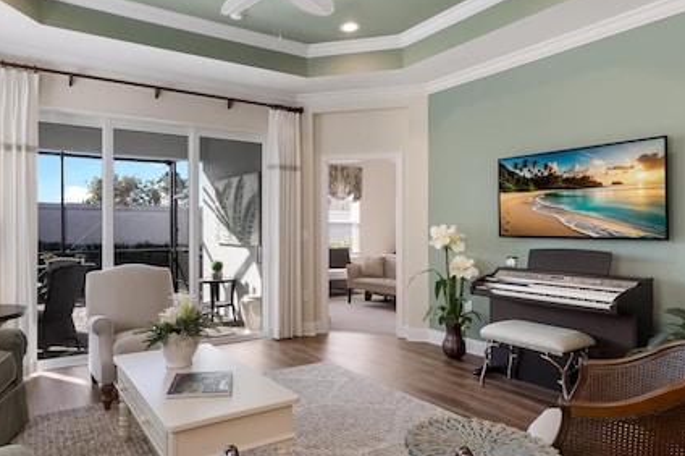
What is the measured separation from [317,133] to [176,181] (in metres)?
1.90

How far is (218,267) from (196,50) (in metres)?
2.44

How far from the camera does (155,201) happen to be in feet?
15.9

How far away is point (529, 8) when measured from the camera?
385 centimetres

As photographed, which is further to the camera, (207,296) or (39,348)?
(207,296)

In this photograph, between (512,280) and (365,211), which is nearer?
(512,280)

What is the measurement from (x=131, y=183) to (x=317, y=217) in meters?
2.30

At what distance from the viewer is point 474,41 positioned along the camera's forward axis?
4299 millimetres

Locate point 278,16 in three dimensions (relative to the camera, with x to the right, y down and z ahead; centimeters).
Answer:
(-61, -197, 426)

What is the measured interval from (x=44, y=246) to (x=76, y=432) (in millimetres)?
2101

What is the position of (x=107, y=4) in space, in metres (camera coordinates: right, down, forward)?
(-2.03, -1.93, 3.73)

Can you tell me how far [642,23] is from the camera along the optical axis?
3.85m

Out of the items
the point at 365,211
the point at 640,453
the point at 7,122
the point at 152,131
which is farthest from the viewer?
the point at 365,211

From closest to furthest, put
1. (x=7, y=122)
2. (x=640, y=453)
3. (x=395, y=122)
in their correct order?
(x=640, y=453)
(x=7, y=122)
(x=395, y=122)

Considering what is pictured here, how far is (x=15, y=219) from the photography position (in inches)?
148

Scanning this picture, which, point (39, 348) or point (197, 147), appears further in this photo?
point (197, 147)

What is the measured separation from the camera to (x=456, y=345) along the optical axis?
485cm

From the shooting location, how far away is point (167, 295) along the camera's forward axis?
389cm

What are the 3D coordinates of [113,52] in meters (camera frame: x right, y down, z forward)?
(-2.15, -1.65, 4.08)

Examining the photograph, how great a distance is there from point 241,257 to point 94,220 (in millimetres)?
1809

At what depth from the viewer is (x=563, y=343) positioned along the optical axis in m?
3.60

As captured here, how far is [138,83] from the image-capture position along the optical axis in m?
4.54

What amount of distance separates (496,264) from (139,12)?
4.16m
